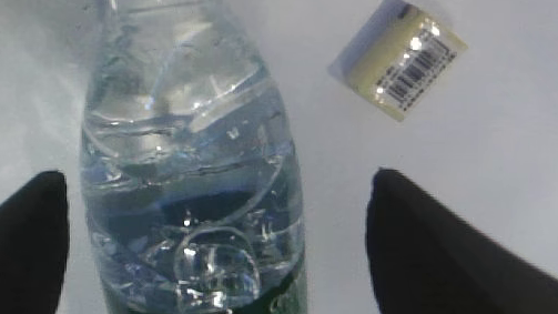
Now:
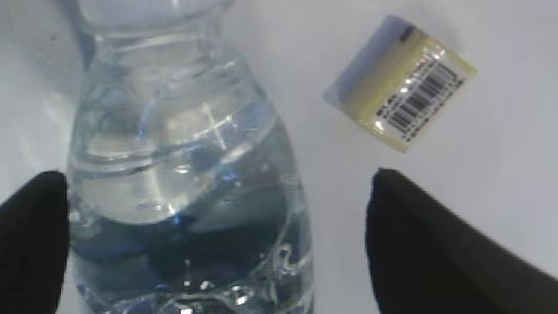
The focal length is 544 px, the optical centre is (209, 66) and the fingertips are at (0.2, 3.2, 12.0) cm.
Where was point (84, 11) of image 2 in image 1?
out of view
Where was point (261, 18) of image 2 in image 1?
out of view
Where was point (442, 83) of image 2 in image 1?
[435, 57]
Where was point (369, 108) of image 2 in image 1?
[370, 79]
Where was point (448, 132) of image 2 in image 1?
[441, 106]
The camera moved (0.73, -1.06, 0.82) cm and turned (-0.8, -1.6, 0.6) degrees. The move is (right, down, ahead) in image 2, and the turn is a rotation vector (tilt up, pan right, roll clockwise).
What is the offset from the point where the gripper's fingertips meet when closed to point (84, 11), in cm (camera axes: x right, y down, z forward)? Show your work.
In image 1: out of view, so can't triangulate
Depth by eye ≈ 10.4 cm
Right of the camera = (x − centre x) × depth ÷ focal length = (84 − 209) × 10.4 ÷ 544 = -2.4 cm
Down from the camera = (y − centre y) × depth ÷ focal length = (11 − 66) × 10.4 ÷ 544 = -1.1 cm
Offset = (right, down, depth) − fingertips = (-2.4, -1.1, 10.4) − (0.2, 3.2, 12.0) = (-2.6, -4.3, -1.6) cm
If I closed now, would that point be between the fingertips? no
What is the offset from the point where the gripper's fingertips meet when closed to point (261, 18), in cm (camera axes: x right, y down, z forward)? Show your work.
In image 1: out of view, so can't triangulate
Depth by eye ≈ 15.0 cm
Right of the camera = (x − centre x) × depth ÷ focal length = (261 − 209) × 15.0 ÷ 544 = 1.4 cm
Down from the camera = (y − centre y) × depth ÷ focal length = (18 − 66) × 15.0 ÷ 544 = -1.3 cm
Offset = (right, down, depth) − fingertips = (1.4, -1.3, 15.0) − (0.2, 3.2, 12.0) = (1.2, -4.5, 3.0) cm
If I closed now, would that point be between the fingertips? no
